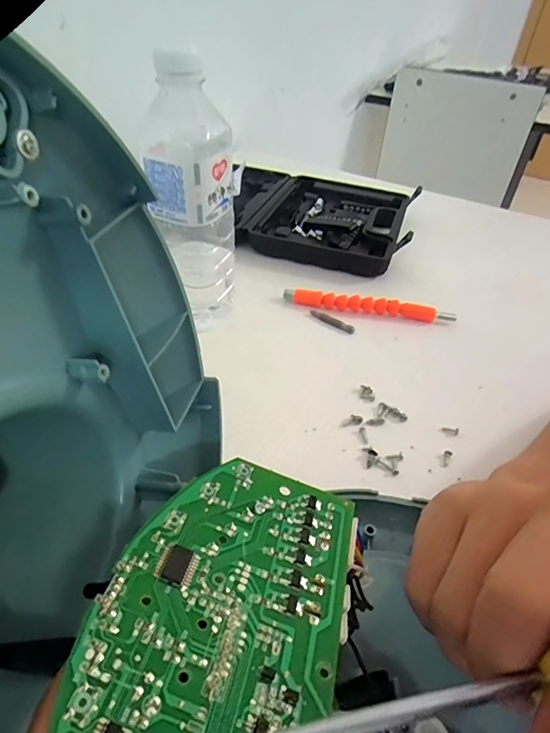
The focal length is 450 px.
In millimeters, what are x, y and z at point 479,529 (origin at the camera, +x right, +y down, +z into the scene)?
(77, 61, 170)

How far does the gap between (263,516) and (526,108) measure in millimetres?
1310

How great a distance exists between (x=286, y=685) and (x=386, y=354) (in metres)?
0.299

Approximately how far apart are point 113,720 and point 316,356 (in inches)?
12.02

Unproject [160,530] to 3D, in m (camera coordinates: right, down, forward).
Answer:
(-0.043, 0.062, 0.171)

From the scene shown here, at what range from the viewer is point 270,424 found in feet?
1.120

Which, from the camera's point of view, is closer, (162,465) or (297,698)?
(297,698)

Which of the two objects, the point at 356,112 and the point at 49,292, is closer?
the point at 49,292

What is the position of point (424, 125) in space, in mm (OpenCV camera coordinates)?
(415, -669, 1256)

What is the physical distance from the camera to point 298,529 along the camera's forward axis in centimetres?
18.9

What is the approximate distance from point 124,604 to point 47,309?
0.102 m

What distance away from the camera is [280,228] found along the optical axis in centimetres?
54.4

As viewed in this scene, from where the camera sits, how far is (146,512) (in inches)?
8.44

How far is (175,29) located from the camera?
4.631 ft

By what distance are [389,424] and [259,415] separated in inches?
3.93

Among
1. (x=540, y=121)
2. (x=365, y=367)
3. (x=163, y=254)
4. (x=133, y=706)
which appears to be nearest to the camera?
(x=133, y=706)

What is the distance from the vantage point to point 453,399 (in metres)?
0.368

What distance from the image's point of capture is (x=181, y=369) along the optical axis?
0.726 ft

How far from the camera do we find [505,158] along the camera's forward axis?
126.8 cm

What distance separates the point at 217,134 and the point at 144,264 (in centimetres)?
18.2

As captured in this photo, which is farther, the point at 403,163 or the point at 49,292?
the point at 403,163

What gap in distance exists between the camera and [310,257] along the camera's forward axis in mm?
504

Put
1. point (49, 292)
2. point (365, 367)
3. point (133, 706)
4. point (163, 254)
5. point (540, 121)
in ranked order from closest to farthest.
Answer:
point (133, 706)
point (49, 292)
point (163, 254)
point (365, 367)
point (540, 121)
